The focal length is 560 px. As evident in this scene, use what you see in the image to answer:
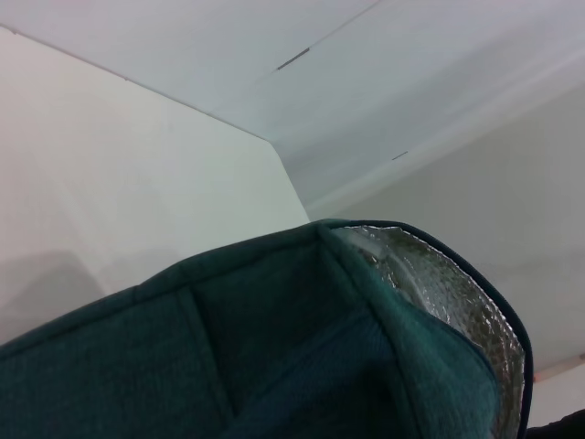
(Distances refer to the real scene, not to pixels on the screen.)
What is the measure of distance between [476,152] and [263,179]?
2.569 feet

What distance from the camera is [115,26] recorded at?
0.434 metres

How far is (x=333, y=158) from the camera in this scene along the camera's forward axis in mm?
1008

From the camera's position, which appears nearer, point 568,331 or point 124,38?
point 124,38

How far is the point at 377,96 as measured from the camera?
2.662 ft

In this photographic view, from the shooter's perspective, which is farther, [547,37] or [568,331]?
[568,331]

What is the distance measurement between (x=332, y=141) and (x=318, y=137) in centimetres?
5.1

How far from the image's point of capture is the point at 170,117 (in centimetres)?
56.0

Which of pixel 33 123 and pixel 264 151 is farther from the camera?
pixel 264 151

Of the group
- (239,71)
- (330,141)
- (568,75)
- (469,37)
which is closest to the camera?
(239,71)

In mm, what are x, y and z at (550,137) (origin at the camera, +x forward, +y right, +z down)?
(1304, 612, -196)

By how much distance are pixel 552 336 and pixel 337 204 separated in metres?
0.595

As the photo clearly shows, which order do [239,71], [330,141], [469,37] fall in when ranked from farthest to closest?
1. [330,141]
2. [469,37]
3. [239,71]

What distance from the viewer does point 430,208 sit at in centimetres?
136.8

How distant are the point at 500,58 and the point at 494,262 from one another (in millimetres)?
618

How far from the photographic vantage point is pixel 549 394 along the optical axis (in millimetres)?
1342

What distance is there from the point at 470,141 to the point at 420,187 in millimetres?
158

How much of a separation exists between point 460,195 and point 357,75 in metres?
0.731

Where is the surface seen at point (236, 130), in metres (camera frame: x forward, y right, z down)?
(0.722, -0.065, -0.119)

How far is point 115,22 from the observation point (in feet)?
1.412

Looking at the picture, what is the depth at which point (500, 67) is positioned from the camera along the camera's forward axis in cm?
91.3

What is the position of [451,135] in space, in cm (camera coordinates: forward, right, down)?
(120.7, 35.4, -18.6)

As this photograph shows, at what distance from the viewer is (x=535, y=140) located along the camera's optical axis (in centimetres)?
131.1
